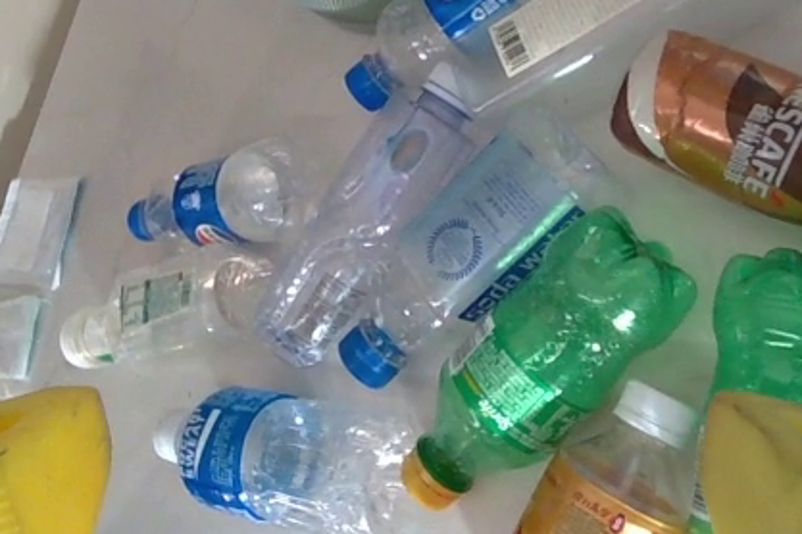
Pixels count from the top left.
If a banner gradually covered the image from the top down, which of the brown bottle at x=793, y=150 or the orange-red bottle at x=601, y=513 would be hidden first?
the brown bottle
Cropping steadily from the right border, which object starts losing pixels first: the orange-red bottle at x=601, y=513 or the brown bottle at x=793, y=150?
the brown bottle
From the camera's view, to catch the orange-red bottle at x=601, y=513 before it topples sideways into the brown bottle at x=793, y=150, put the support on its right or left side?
right
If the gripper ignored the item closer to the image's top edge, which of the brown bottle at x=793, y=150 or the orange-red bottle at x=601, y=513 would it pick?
the orange-red bottle
